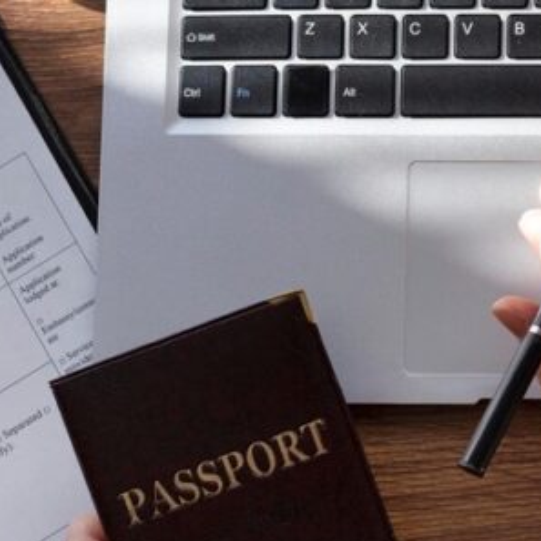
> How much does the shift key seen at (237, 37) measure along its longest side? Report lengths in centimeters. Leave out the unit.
4
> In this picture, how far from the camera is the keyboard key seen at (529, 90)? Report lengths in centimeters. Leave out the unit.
71
